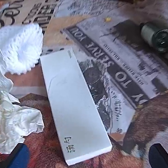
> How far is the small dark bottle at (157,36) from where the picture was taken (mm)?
216 millimeters
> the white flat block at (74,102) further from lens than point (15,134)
Yes
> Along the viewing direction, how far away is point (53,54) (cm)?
22.5 centimeters
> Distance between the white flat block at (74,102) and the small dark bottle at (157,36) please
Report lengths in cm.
16.0 centimeters
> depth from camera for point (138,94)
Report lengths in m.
0.197 meters
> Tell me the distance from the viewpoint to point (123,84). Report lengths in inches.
8.2 inches
